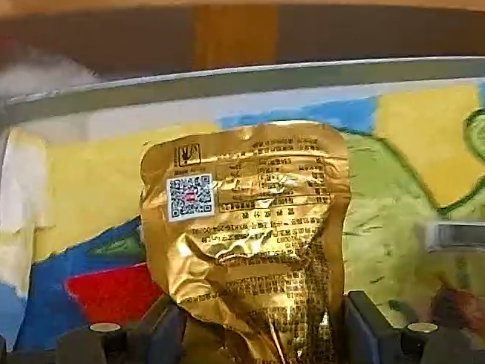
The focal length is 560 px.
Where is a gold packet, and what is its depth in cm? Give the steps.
Pixel: (243, 211)
Edge pixels: (146, 252), (341, 252)
Size in the image = 341 − 146 = 195 px
Physical size ≈ 5.4 cm
Distance from the camera = focal length × physical size ÷ size in the image = 560 × 5.4 ÷ 195 = 15.5 cm
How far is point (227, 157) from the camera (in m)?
0.162
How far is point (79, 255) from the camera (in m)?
0.236
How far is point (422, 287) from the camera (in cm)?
23.0
